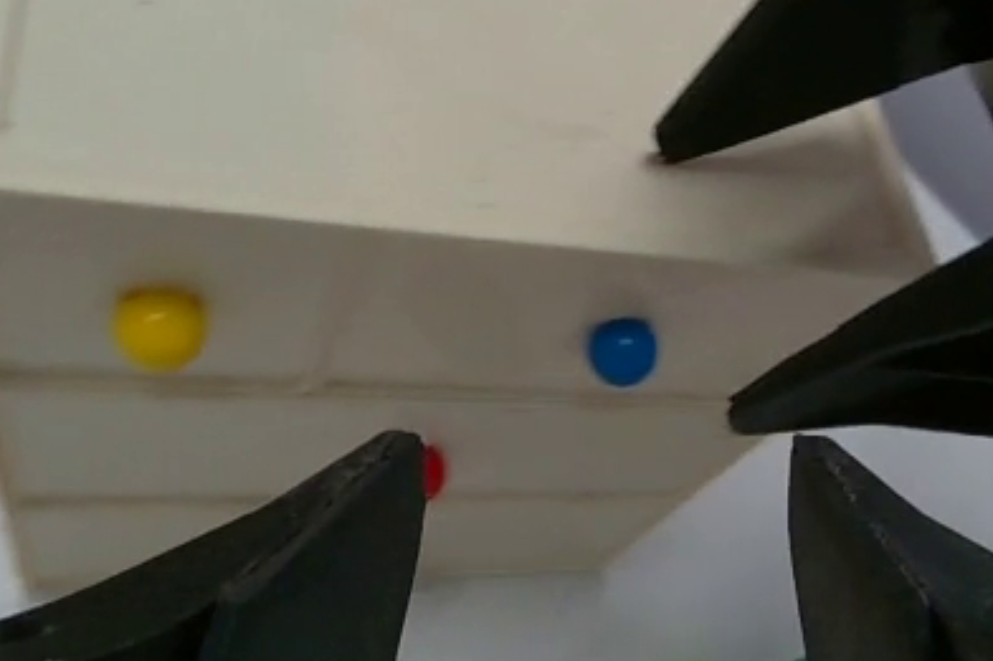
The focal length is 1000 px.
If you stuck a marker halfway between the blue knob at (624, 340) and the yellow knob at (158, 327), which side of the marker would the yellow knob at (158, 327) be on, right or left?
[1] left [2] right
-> [1]
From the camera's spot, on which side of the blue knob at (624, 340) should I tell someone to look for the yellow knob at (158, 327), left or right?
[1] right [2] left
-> [2]
